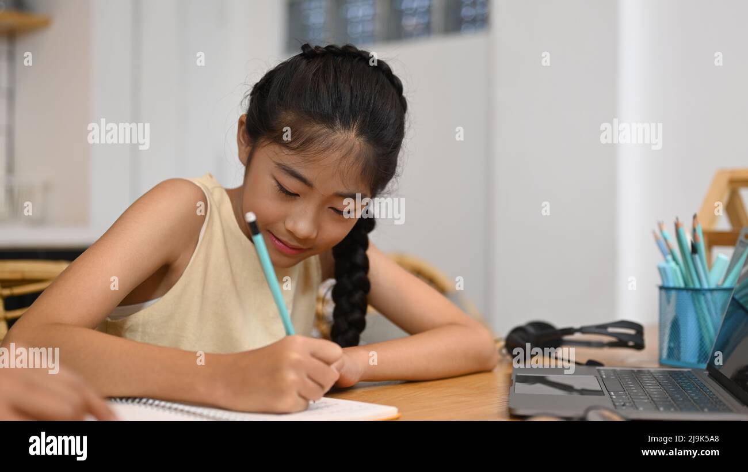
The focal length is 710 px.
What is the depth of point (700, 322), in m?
0.990
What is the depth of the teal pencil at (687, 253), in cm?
100.6
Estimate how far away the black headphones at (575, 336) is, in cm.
110.5
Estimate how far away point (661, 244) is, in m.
1.091
